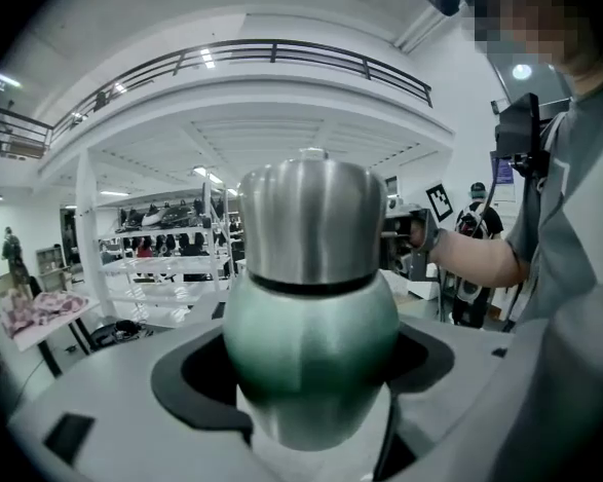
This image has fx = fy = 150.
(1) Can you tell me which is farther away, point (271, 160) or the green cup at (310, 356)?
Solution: Point (271, 160).
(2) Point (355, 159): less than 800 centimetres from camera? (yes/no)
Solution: Yes.
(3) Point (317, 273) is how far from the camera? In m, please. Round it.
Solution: 0.08 metres.
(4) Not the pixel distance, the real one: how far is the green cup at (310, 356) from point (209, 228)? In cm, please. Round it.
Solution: 161 centimetres.
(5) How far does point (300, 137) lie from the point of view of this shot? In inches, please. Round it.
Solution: 96 inches.
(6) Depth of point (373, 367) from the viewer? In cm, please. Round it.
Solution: 8 centimetres.
